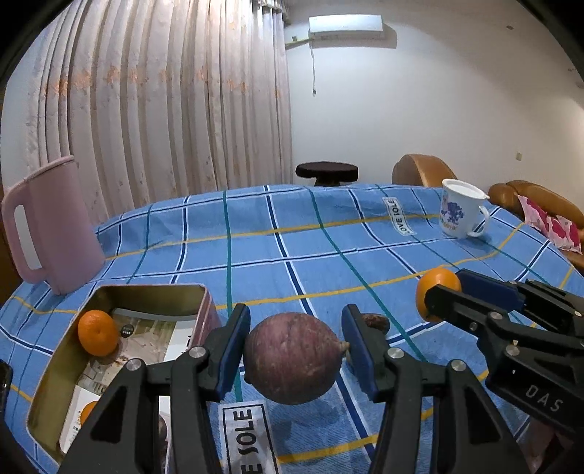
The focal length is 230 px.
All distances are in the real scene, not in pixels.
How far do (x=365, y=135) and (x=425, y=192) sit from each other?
215.7 cm

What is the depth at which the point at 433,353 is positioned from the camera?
159 millimetres

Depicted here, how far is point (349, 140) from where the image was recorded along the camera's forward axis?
2271mm

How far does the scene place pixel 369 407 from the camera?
0.128 metres

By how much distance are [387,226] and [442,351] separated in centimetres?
26.6

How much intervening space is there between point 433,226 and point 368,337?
41.3cm

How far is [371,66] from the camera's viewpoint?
170.9 centimetres

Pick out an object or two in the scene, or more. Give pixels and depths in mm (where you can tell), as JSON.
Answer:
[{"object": "white mug", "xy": [461, 211], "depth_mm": 325}, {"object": "dark stool", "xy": [326, 171], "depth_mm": 1959}, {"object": "round purple fruit", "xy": [292, 360], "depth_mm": 83}, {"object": "brown sofa", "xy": [537, 201]}, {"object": "pink jug", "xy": [50, 226]}, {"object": "open tin box", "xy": [210, 310], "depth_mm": 176}]

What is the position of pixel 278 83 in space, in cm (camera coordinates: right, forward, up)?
(-16.2, 188.1, 177.0)

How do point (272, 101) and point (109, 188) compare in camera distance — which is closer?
point (109, 188)

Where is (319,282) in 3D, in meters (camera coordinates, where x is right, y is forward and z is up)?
(0.030, 0.260, -0.036)

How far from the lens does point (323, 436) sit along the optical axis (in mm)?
111

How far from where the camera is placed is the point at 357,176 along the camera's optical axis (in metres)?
2.024

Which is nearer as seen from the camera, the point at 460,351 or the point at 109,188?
the point at 460,351

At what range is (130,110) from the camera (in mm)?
705

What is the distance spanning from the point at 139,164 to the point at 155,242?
87.5cm

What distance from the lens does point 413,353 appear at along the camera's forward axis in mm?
164

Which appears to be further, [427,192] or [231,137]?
[231,137]
